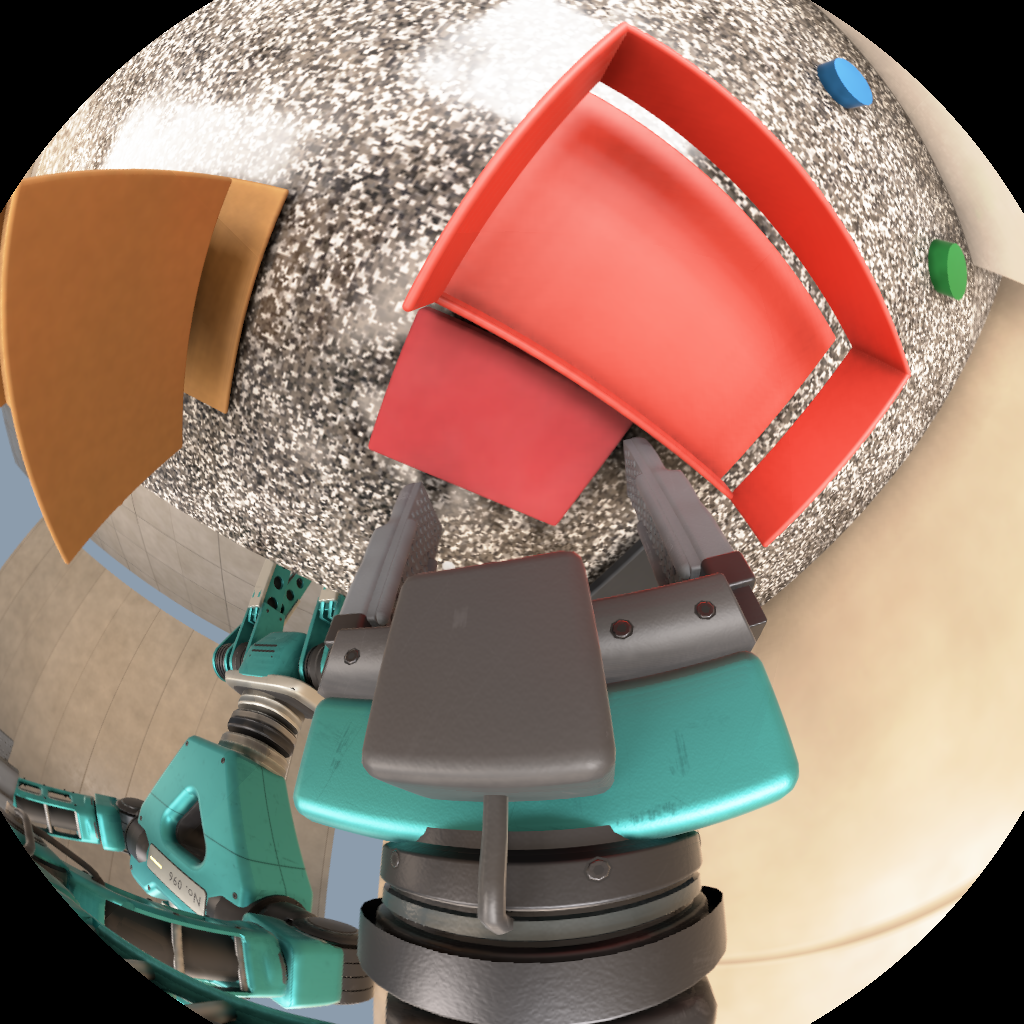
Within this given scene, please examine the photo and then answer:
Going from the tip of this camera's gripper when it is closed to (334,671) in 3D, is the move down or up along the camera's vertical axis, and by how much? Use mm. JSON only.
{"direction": "down", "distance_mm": 49}

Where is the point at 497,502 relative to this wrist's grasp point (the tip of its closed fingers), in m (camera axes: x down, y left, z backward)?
(0.007, 0.013, -0.004)

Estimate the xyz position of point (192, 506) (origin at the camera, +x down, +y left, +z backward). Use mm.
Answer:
(-4, 218, -175)

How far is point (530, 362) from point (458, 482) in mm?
61

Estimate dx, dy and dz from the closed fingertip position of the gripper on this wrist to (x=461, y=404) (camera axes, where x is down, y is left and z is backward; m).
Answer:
(-0.030, 0.026, 0.025)

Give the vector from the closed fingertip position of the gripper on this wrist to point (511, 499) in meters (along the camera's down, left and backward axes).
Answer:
(0.006, 0.007, -0.003)

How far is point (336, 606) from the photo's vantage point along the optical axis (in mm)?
509

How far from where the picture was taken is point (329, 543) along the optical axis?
193 millimetres

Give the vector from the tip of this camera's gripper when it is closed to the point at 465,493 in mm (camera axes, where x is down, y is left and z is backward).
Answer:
(3, 29, -14)

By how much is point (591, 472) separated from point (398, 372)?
0.295ft

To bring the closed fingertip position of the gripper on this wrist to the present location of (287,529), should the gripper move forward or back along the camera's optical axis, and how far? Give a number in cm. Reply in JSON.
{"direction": "forward", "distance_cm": 2.9}

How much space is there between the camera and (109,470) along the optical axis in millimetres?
62

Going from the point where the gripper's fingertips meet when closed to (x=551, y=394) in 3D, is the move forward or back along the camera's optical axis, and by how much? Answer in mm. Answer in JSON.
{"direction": "back", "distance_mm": 27}

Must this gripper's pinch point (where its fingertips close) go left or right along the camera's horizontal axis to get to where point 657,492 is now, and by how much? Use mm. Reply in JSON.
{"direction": "right", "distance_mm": 41}

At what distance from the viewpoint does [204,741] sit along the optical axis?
0.284 metres

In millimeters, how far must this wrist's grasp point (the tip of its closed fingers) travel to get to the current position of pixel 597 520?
48

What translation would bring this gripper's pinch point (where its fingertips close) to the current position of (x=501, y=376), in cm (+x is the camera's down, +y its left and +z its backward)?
(-3.9, 1.0, 3.2)

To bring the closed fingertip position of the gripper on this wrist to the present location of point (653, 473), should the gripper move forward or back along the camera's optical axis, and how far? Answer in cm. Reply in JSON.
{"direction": "back", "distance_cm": 4.0}

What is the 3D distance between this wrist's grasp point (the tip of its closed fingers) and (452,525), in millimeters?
49

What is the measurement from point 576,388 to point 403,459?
77 mm
